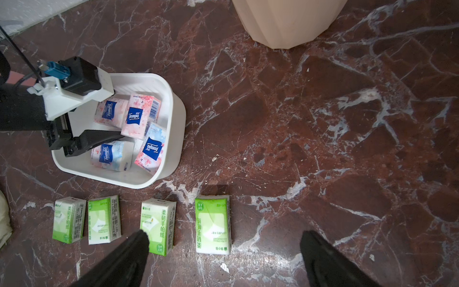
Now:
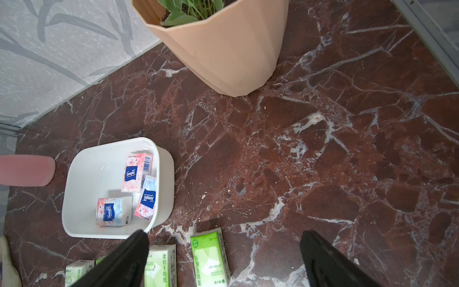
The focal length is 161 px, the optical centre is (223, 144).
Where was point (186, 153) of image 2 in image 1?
[201, 107]
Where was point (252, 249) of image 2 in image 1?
[260, 223]
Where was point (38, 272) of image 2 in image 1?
[26, 199]
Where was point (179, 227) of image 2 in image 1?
[182, 186]
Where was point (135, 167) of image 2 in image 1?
[140, 110]
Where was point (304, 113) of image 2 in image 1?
[356, 86]
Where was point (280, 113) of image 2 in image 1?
[325, 80]
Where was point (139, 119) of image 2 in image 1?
[148, 54]
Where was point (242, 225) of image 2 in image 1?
[253, 197]
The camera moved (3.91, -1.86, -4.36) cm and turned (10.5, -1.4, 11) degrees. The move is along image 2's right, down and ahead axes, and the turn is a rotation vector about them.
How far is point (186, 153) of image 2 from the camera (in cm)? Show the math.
In image 1: (201, 107)
Lens distortion: small
With the camera's turn undone = (201, 107) rotated by (-10.5, 1.4, -11) degrees = (202, 141)
Shift in x = 202 - 186 = 16 px
Pixels from centre = 202 - 223 = -21 px
Depth = (focal length * move right - pixels from centre * move ahead) / shift = (161 * 3.91 - (-21) * (-4.36)) / 16 = (629.51 - 91.56) / 16 = 537.95 / 16 = 33.6 cm
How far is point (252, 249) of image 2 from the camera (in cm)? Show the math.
In image 1: (260, 223)
Lens distortion: small, but non-square pixels can throw off triangulation
Depth by eye ≈ 26.4 cm
